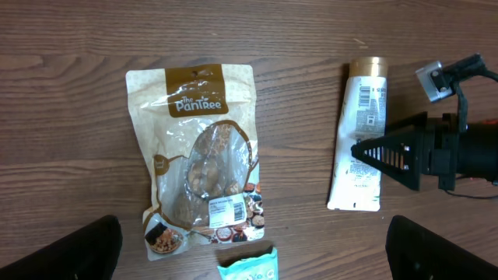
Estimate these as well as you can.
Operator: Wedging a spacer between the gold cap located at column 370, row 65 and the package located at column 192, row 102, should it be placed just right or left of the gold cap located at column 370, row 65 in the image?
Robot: left
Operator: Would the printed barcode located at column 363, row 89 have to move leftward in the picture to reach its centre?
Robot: yes
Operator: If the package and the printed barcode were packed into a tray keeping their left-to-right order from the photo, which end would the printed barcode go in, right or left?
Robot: right
